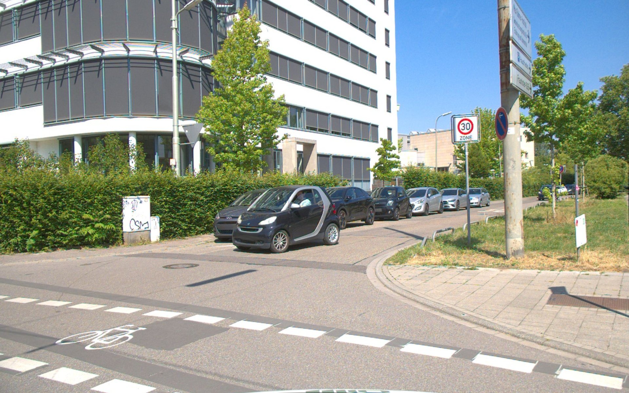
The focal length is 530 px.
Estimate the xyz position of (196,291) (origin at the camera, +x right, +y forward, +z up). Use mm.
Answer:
(-1723, 7401, -1318)

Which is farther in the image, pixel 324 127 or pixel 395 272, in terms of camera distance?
pixel 324 127

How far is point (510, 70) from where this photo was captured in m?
9.18

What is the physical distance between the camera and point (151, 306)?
21.8 ft

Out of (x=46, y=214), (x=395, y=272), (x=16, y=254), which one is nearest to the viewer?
(x=395, y=272)

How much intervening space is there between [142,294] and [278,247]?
5.31 metres

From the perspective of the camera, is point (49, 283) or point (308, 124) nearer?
point (49, 283)

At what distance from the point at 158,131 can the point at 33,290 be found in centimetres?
1647

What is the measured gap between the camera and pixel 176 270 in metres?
9.44

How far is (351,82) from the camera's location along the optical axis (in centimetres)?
4510

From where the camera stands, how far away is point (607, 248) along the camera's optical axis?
31.4 feet

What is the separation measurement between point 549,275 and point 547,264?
2.75 ft

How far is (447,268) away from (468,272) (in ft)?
1.82

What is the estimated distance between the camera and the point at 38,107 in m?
24.9

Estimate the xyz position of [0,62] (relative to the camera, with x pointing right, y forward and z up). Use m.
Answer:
(-15.77, 26.18, 6.16)

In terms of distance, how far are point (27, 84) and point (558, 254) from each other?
25.0 m

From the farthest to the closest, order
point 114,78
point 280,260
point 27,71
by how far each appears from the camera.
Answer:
point 27,71, point 114,78, point 280,260

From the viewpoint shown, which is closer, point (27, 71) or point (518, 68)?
point (518, 68)

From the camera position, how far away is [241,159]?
22.9m

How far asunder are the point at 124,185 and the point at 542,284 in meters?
12.0

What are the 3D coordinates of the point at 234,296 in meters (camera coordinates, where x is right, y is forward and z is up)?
(-1.14, 7.06, -1.31)

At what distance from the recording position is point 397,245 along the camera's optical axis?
39.6 ft

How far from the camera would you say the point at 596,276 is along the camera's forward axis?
304 inches
